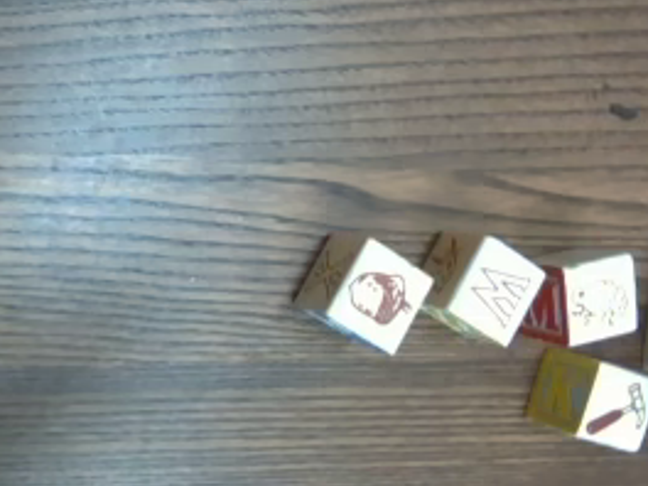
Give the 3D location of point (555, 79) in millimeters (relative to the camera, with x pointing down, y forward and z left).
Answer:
(-64, 339, -89)

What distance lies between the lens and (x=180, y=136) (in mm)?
275

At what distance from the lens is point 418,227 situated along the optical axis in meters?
0.317

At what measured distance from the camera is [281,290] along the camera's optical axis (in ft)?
0.967

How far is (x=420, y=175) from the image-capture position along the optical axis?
1.038 feet

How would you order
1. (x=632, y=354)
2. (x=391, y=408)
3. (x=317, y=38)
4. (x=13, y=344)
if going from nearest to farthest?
(x=13, y=344), (x=317, y=38), (x=391, y=408), (x=632, y=354)

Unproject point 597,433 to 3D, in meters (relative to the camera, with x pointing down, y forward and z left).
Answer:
(0.072, 0.319, -0.101)

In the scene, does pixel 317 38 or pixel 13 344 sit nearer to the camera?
pixel 13 344

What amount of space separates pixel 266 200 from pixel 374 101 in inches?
2.18

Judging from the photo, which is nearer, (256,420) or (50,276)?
(50,276)

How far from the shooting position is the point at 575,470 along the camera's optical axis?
35.6cm

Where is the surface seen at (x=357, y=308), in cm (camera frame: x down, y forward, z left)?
(2.2, 27.4, -1.0)

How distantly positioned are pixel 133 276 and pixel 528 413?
17.3 centimetres

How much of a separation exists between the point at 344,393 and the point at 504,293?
68 mm

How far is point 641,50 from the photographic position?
0.356 meters

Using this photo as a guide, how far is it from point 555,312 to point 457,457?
70 millimetres

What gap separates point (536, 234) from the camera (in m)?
0.340

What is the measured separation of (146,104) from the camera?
270mm

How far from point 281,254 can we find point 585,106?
141 millimetres

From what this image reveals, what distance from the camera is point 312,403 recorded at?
303 millimetres

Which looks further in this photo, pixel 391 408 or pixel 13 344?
pixel 391 408

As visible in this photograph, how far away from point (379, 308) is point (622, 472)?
0.160m

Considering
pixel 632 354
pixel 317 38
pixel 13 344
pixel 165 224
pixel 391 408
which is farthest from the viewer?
pixel 632 354
